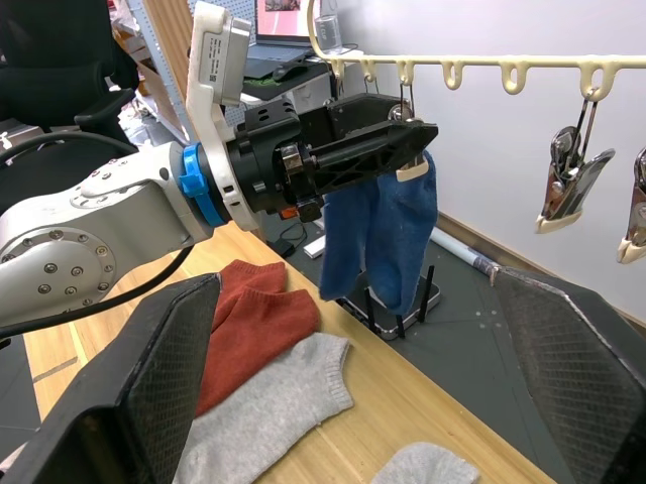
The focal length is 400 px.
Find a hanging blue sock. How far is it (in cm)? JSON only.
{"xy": [383, 233], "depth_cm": 31.9}
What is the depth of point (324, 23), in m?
1.169
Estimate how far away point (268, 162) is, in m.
0.211
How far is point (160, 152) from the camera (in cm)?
21.8
